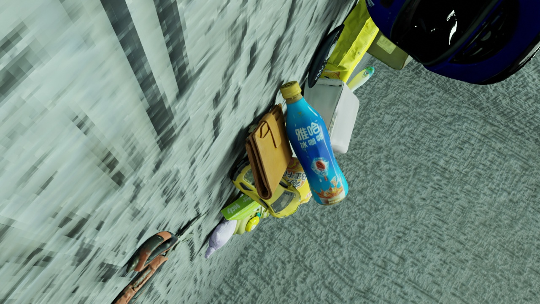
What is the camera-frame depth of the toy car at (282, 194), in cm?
67.0
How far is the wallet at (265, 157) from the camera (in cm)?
60.3
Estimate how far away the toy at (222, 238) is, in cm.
86.7
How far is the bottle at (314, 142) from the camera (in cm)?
64.0
